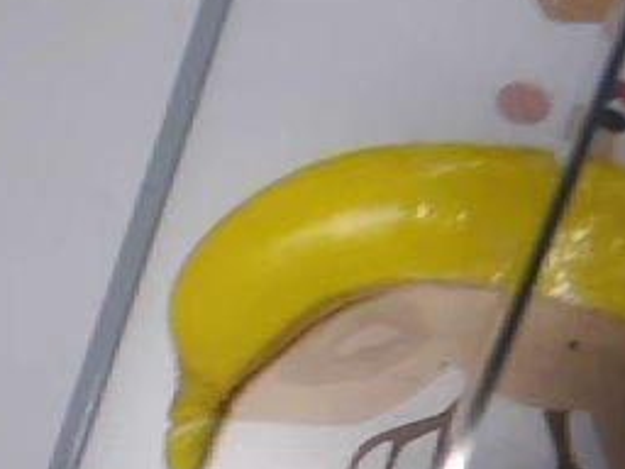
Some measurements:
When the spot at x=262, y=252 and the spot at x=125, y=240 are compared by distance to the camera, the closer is the spot at x=262, y=252.
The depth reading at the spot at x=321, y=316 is 293 millimeters.
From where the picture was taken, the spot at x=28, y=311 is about 325 millimeters away.
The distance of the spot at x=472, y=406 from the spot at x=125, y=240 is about 102 millimeters.
